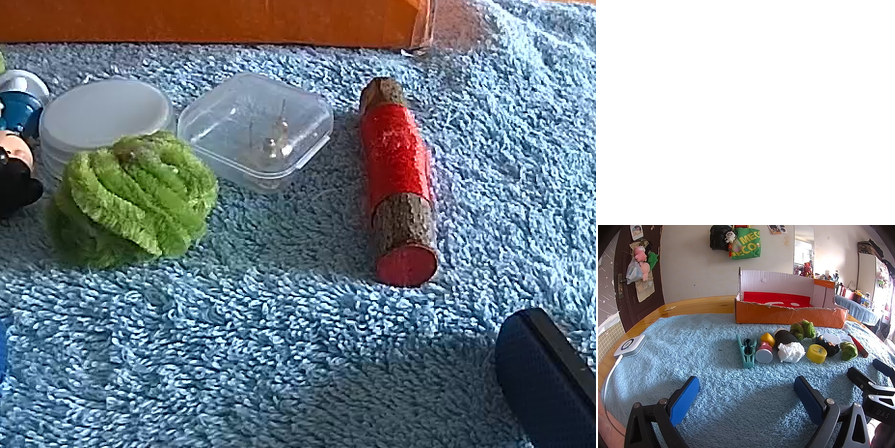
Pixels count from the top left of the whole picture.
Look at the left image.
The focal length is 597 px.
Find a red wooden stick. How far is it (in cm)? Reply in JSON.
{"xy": [397, 181], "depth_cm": 13.8}
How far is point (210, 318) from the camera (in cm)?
12.1
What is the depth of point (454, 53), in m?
0.219
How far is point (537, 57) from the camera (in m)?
0.217
